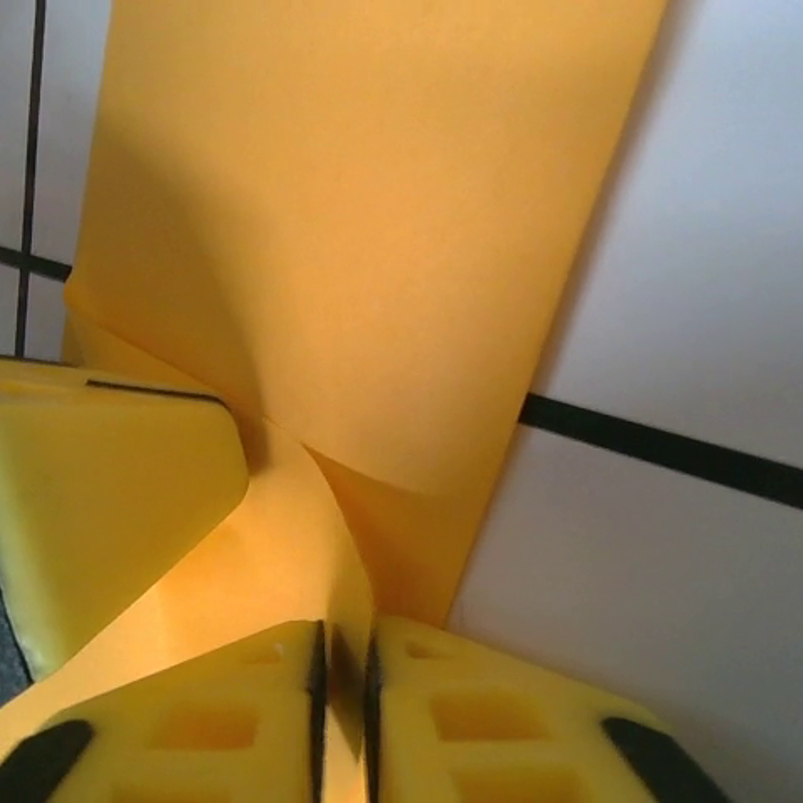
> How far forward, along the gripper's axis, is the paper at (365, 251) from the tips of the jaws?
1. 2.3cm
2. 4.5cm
1.
